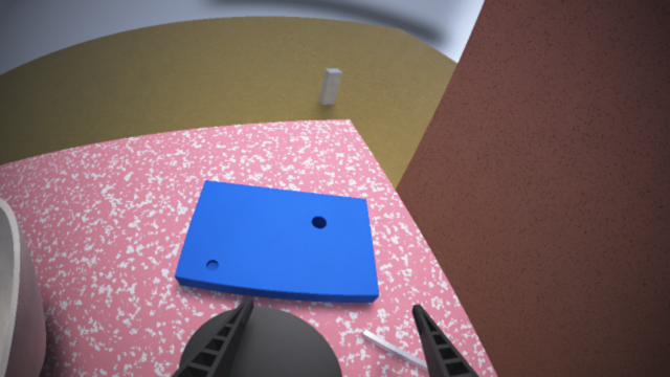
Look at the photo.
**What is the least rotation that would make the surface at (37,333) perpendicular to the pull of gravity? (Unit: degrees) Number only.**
61

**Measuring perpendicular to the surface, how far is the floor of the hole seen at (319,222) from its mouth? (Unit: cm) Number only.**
1.1

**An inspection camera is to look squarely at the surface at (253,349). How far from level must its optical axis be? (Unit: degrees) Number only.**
90

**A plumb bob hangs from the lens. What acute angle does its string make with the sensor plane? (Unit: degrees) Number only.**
45

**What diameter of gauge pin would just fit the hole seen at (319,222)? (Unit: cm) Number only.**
1.0

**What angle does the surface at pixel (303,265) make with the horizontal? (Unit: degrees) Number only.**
0

